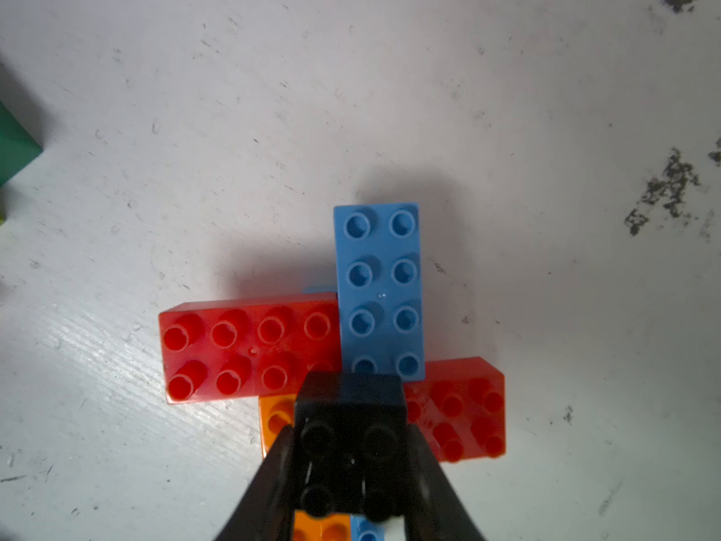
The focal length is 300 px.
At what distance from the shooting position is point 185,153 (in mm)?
134

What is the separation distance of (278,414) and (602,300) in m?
0.173

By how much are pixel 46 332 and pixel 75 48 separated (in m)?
0.118

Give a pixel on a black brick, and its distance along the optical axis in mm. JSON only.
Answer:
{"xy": [349, 420], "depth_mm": 84}

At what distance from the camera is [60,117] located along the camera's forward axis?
12.7cm

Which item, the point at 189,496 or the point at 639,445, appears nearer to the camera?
the point at 189,496

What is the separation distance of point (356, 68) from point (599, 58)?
0.408ft

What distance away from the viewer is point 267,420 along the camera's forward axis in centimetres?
11.3

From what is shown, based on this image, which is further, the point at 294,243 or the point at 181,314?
the point at 294,243

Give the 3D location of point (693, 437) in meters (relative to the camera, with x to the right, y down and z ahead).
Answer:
(0.189, 0.089, 0.181)

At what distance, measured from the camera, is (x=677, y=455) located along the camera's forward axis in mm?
180

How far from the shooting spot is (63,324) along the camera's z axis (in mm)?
134

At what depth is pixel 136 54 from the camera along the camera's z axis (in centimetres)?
12.9

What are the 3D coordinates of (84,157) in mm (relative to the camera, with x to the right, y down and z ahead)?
(-123, -47, 129)

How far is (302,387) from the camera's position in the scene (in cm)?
9.4

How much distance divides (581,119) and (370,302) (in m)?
0.145

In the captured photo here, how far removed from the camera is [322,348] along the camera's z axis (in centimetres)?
11.4

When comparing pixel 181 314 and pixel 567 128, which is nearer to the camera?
pixel 181 314
